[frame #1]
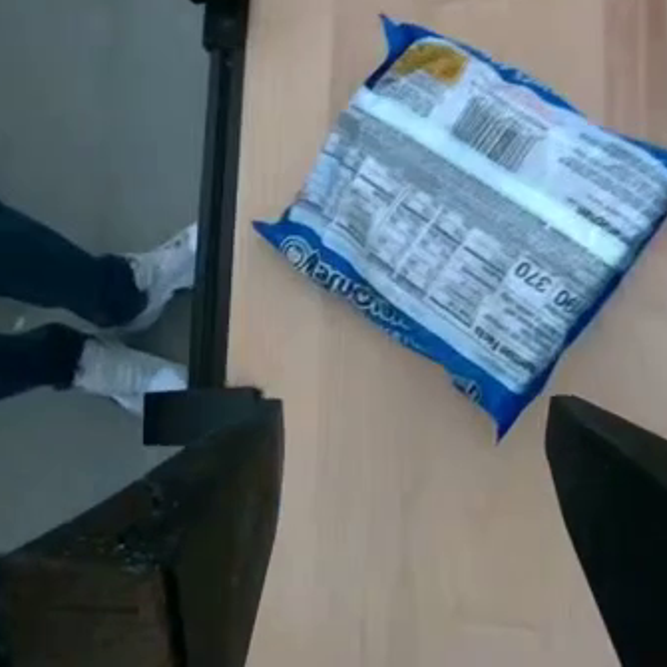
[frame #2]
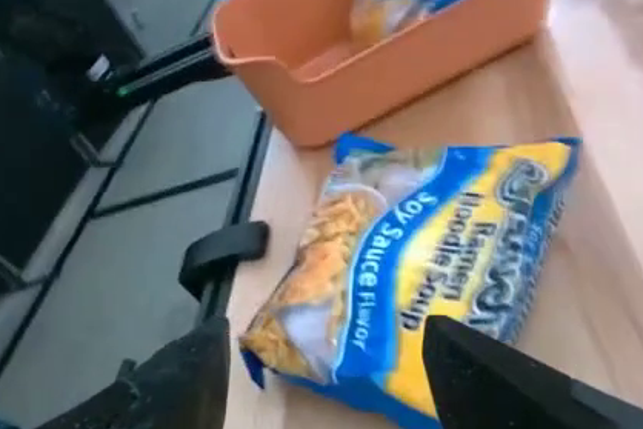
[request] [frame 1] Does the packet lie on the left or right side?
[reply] Right.
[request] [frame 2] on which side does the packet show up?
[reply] Right.
